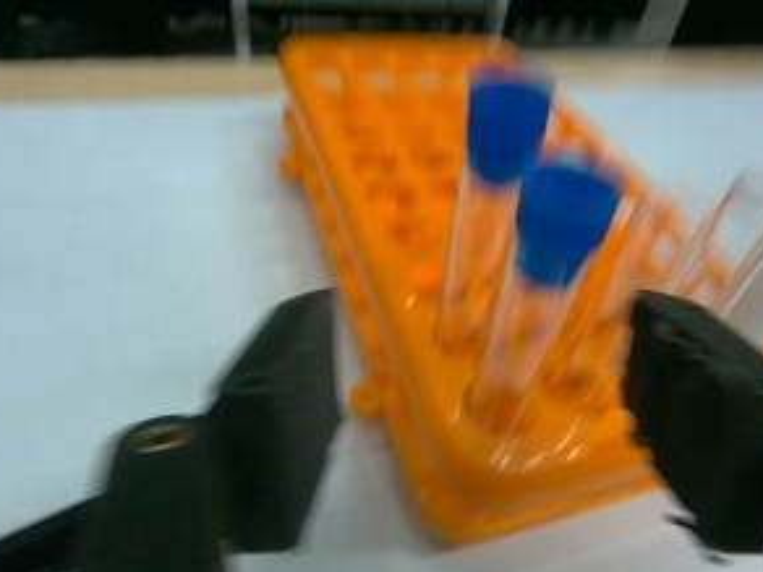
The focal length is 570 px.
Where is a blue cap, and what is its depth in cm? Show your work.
Pixel: (510, 97)
Opposite edges: (509, 77), (509, 178)
Span in pixels = 178 - 77 = 101 px
True span ≈ 1.8 cm
Depth = focal length × true span / span in pixels = 570 × 1.8 / 101 = 10.2 cm
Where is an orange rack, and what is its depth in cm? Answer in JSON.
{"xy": [374, 111], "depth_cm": 23.9}
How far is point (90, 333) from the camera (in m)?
0.20
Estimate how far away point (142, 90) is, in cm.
34.7
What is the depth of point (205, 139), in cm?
29.3
